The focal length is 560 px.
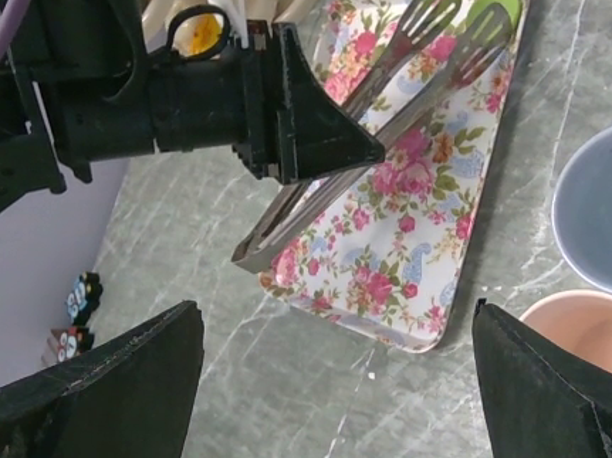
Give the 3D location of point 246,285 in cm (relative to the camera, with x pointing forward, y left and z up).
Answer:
(58.2, 6.0, -5.9)

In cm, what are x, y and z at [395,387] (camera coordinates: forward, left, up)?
(43.2, -7.1, -12.5)

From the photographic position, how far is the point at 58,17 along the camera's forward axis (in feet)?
0.95

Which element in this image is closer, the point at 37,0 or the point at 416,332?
the point at 37,0

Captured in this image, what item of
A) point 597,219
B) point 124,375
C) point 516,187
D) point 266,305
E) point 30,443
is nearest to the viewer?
point 30,443

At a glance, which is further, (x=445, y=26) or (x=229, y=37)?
(x=445, y=26)

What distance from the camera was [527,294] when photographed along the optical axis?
1.214ft

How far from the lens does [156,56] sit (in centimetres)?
34.4

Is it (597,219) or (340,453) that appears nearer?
(597,219)

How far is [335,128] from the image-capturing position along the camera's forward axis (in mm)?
379

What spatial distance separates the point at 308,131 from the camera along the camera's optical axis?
14.57 inches

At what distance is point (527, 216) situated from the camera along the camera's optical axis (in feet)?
1.25

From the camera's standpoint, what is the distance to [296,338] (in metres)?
0.52

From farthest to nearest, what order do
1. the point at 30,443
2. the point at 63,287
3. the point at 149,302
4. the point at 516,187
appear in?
1. the point at 63,287
2. the point at 149,302
3. the point at 516,187
4. the point at 30,443

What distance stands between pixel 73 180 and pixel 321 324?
48.8 cm

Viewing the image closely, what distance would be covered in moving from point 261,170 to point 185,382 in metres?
0.24

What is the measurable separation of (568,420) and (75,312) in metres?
0.82

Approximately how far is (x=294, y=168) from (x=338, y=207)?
0.15m

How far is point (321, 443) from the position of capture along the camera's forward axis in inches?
18.71

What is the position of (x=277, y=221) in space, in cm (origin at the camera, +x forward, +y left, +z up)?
(43.4, 2.1, 0.5)

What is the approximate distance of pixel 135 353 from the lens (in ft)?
0.35

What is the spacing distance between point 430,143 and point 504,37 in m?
0.10

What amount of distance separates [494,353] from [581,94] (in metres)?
0.31
